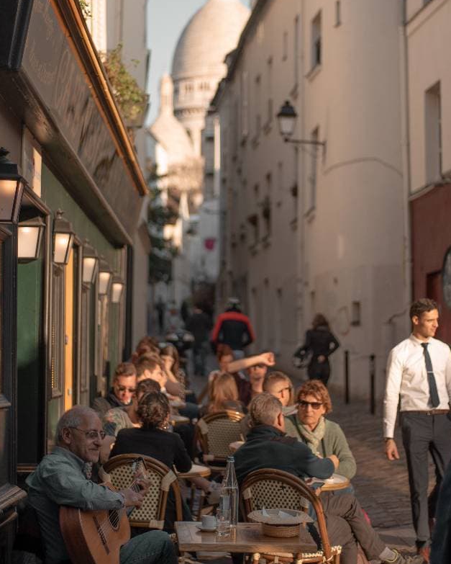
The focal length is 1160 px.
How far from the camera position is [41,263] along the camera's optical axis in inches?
326

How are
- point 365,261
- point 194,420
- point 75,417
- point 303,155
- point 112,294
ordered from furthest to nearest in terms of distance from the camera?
1. point 303,155
2. point 365,261
3. point 112,294
4. point 194,420
5. point 75,417

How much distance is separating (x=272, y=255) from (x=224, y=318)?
1417cm

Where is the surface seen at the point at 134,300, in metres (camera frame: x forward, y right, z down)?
(24.82, -1.94, 0.40)

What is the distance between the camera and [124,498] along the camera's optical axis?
17.5 feet

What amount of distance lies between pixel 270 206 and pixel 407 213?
13014 mm

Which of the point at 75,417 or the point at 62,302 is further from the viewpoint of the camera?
the point at 62,302

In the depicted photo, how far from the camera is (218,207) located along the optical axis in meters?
63.1

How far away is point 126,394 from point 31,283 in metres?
2.64

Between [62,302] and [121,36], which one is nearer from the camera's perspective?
[62,302]

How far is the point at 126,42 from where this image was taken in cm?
2090

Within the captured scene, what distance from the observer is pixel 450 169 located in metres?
17.3

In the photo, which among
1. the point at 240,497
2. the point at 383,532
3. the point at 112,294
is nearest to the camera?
the point at 240,497

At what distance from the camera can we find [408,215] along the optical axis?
65.6ft

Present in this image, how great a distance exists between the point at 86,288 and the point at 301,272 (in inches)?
557

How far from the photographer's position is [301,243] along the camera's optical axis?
2712cm

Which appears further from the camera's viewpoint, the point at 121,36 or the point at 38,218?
the point at 121,36

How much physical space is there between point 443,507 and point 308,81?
23842 millimetres

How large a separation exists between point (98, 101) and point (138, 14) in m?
12.7

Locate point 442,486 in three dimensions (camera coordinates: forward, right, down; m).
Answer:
(3.19, 0.60, 0.56)

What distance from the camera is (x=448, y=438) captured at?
8624mm

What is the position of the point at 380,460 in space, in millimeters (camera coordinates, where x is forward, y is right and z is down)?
(13421, 1797, 2063)

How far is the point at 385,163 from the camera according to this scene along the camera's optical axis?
22020 mm
